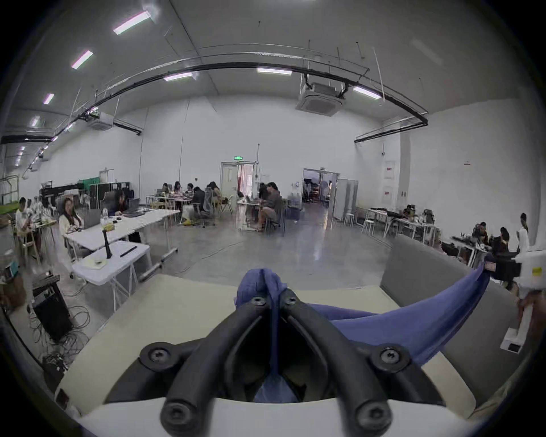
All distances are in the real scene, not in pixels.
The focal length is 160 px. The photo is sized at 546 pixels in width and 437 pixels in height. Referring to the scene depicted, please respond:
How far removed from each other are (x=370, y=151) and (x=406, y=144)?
1.953m

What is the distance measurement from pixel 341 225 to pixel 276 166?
359.0 cm

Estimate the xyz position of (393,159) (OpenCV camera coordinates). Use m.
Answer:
(5.655, -2.818, 5.958)

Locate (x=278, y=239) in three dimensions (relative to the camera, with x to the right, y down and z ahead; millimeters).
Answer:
(128, 486, 3913)

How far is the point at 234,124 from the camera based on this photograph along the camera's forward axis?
600.1 centimetres

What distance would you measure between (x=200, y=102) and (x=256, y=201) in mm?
5619

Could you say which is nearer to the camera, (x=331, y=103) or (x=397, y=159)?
(x=331, y=103)

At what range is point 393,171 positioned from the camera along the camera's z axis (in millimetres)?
6049

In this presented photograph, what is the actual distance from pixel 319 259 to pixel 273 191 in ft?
6.410

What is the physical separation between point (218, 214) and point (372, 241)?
531.5 cm

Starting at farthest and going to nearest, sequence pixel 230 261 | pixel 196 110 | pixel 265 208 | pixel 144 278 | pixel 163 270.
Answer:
pixel 196 110, pixel 265 208, pixel 230 261, pixel 163 270, pixel 144 278

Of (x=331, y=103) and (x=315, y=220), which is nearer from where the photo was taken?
(x=331, y=103)

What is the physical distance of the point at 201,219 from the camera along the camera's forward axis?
14.957 feet

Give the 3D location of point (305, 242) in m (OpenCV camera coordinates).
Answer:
(0.783, 0.568, 3.857)

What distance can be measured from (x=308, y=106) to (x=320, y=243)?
3.409m

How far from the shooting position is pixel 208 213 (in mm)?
4205

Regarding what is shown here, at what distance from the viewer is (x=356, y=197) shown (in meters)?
6.059

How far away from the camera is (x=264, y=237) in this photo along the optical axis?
3911mm

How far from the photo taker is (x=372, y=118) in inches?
245.51

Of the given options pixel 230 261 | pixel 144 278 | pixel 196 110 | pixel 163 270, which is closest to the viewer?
pixel 144 278

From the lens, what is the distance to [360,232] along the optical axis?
511.2 cm

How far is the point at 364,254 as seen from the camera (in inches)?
128.00
